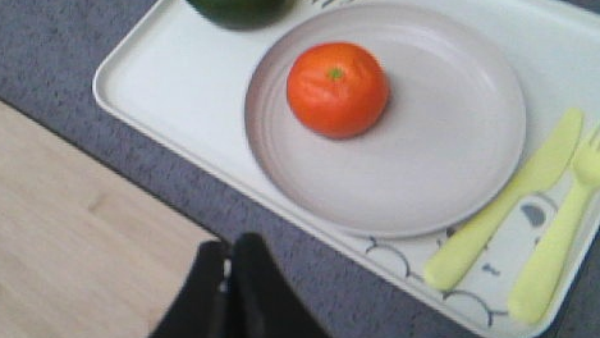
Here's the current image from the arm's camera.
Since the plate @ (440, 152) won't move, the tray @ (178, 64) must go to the right in the image to meet it.
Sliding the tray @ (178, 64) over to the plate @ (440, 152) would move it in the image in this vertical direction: down.
